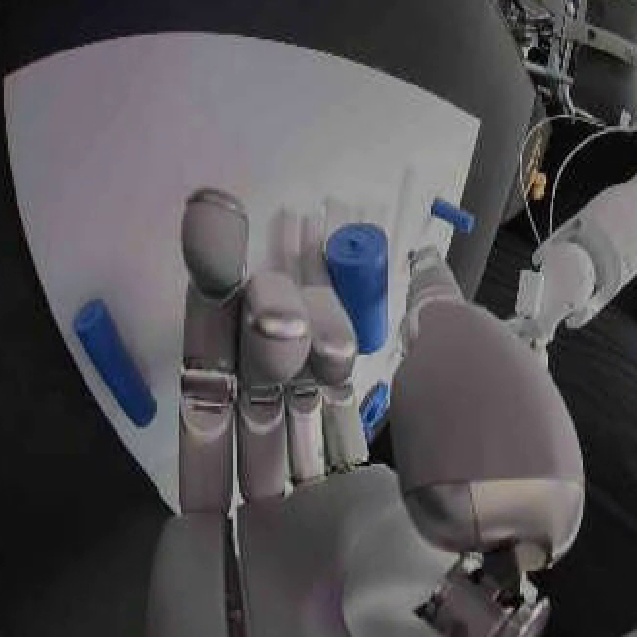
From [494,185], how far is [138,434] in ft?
1.855

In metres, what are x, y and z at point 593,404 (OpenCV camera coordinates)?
(1.475, 0.395, 0.877)

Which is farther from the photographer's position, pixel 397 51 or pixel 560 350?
pixel 560 350

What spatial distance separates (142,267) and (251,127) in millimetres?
66

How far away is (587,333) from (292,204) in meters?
2.280

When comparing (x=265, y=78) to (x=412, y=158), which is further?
(x=412, y=158)

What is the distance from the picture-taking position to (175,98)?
79mm

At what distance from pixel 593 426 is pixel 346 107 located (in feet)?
5.272

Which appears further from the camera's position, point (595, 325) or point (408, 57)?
point (595, 325)

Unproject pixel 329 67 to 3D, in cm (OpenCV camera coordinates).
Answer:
(0.1, -10.3, 11.2)

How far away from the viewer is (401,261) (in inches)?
9.48

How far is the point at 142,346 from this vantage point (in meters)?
0.111

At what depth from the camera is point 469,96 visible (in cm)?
20.9

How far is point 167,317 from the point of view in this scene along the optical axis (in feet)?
0.377

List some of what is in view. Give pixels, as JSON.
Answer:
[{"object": "blue cylinder", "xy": [358, 286]}]

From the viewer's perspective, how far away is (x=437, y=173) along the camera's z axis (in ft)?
0.733

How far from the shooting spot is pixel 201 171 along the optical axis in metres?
0.099

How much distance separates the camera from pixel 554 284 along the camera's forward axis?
0.788 ft
